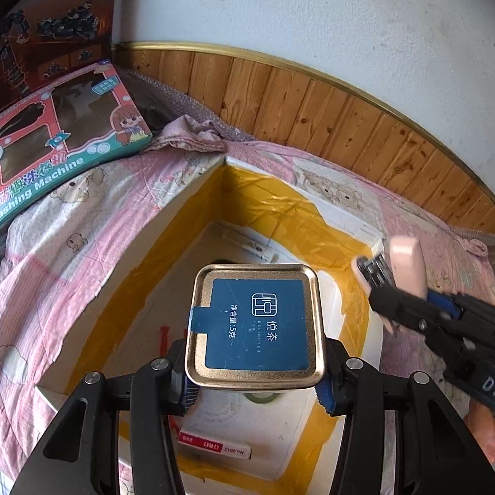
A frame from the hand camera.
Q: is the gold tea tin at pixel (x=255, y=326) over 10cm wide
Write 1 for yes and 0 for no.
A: 0
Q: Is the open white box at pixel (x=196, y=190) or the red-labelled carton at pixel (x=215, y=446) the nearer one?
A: red-labelled carton
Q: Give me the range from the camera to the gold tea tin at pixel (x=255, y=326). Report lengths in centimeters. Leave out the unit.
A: 8.3
